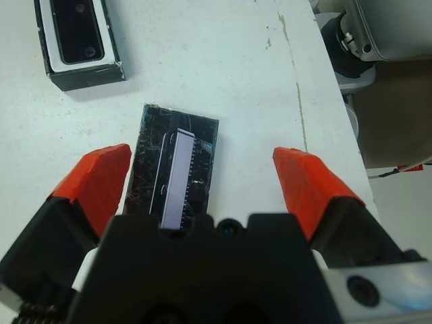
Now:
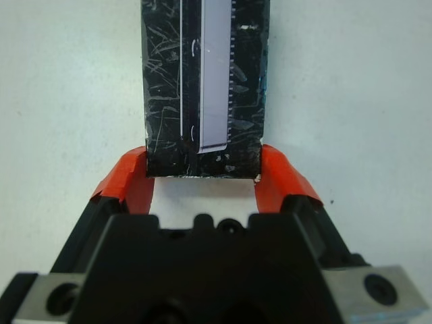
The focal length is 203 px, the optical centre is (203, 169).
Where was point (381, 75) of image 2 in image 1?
[214, 38]
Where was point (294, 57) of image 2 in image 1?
[152, 36]
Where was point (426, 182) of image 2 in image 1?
[263, 100]
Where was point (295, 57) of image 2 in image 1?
[152, 36]
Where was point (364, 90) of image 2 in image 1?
[205, 50]
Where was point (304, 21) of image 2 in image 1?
[152, 10]
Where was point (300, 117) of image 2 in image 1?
[168, 76]
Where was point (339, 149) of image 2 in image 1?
[200, 92]
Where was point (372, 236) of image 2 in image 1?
[239, 143]
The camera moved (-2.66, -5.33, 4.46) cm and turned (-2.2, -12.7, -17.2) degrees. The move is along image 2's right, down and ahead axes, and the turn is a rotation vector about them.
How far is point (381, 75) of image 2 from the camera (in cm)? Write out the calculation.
Match in image 1: (214, 38)
Lens distortion: small
With the camera's turn undone = (214, 38) rotated by (2.2, 12.7, 17.2) degrees = (305, 35)
Shift in x = 305 − 381 = -76 px
Pixels from centre = 305 − 203 = 102 px
Depth = (focal length × move right − pixels from centre × move ahead) / shift = (203 × (-2.66) − 102 × 4.46) / (-76) = (-539.98 − 454.92) / (-76) = -994.9 / (-76) = 13.1 cm
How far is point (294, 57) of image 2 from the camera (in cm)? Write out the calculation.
Match in image 1: (152, 36)
Lens distortion: small
With the camera's turn undone = (152, 36) rotated by (2.2, 12.7, 17.2) degrees = (240, 23)
Shift in x = 240 − 294 = -54 px
Pixels from centre = 240 − 203 = 37 px
Depth = (focal length × move right − pixels from centre × move ahead) / shift = (203 × (-2.66) − 37 × 4.46) / (-54) = (-539.98 − 165.02) / (-54) = -705 / (-54) = 13.1 cm
